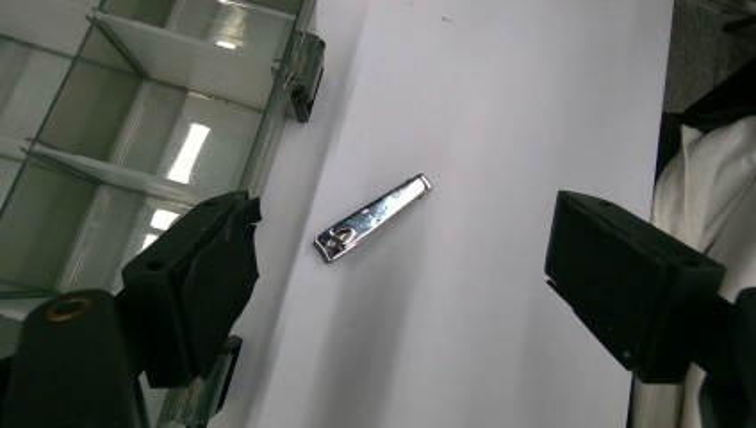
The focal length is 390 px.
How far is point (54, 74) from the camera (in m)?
0.16
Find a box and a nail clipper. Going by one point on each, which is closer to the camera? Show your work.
Box: pixel (268, 134), depth: about 13.1 cm
Nail clipper: pixel (373, 216), depth: about 16.2 cm
Compare the depths: 13.1 < 16.2
Answer: box
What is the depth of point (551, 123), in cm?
18.9
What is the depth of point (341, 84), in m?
0.18
